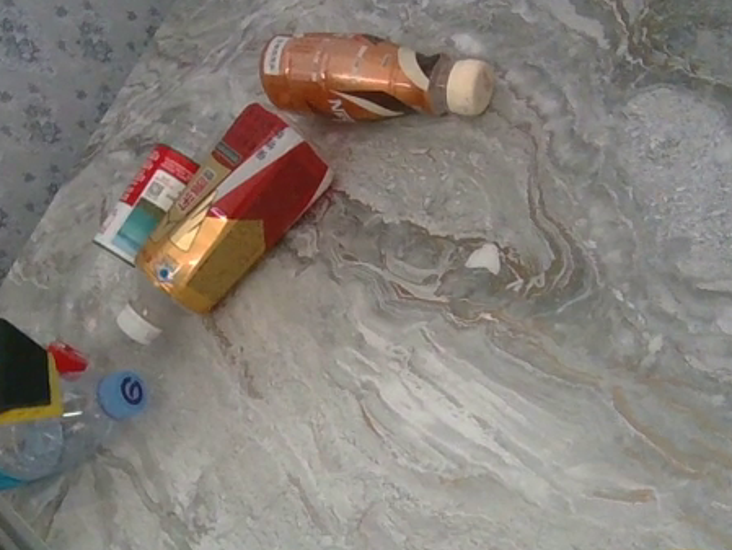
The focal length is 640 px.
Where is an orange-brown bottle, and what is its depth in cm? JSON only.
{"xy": [348, 72], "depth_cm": 41.6}
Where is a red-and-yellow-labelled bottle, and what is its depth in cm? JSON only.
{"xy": [235, 214], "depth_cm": 41.4}
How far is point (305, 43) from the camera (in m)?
0.436
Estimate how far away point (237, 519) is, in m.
0.379
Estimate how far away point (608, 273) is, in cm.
31.7
